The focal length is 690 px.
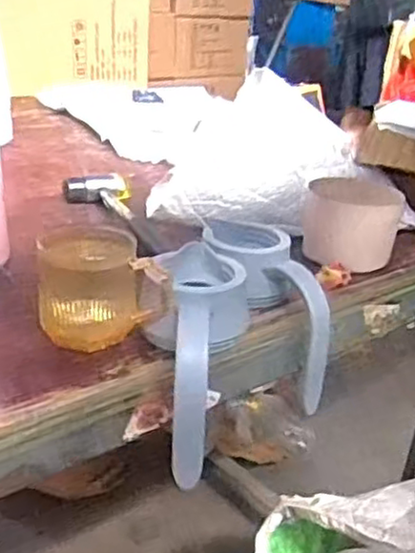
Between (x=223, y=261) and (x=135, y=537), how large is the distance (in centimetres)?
92.1

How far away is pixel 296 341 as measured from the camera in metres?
0.66

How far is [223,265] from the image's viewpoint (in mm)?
612

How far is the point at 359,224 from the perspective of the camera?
749mm

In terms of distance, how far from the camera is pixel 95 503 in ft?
4.46

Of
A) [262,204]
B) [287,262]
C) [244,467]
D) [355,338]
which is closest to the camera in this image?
[287,262]

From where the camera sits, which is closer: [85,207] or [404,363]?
[85,207]

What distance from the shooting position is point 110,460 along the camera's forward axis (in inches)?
54.45

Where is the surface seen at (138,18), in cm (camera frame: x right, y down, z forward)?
(-21.9, -83.7, 231.0)

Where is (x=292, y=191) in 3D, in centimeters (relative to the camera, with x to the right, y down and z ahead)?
(10.2, -10.1, 82.2)

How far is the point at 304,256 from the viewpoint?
2.561 feet

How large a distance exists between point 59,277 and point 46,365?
0.228 feet

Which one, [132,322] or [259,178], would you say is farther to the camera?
[259,178]

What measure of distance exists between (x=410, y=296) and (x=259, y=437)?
0.82m

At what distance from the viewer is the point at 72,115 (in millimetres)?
1341

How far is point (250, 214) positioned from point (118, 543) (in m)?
0.83

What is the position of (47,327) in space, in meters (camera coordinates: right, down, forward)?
(-0.126, 0.041, 0.553)

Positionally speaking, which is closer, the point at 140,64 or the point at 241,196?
the point at 241,196

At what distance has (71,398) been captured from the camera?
503 millimetres

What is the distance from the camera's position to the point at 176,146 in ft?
3.71

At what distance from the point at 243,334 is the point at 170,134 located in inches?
26.05

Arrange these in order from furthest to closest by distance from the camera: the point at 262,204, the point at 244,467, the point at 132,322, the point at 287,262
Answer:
1. the point at 244,467
2. the point at 262,204
3. the point at 287,262
4. the point at 132,322

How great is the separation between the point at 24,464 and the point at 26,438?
0.89 inches
